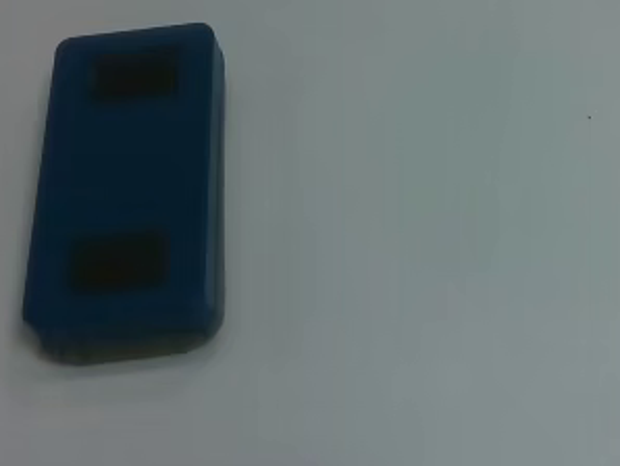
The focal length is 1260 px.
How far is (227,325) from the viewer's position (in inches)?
15.12

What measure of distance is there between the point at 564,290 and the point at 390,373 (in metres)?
0.06

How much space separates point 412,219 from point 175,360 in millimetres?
83

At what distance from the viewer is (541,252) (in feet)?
1.26

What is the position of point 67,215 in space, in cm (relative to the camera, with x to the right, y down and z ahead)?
(-7.1, -0.6, 38.8)

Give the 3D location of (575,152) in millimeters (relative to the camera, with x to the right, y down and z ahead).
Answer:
(85, -26, 401)

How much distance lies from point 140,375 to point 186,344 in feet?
0.05

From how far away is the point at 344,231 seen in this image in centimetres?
39.6

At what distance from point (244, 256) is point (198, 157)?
34mm

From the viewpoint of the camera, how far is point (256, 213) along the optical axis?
404mm

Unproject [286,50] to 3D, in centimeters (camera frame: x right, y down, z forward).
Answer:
(-0.8, -6.3, 43.8)

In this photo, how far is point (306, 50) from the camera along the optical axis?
437 millimetres

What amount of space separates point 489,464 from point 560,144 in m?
0.11

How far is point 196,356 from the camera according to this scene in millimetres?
380

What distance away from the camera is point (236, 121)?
42.4cm

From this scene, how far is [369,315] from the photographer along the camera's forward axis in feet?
1.25

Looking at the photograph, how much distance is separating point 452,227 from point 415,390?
0.182 ft

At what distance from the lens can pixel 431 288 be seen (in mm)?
381
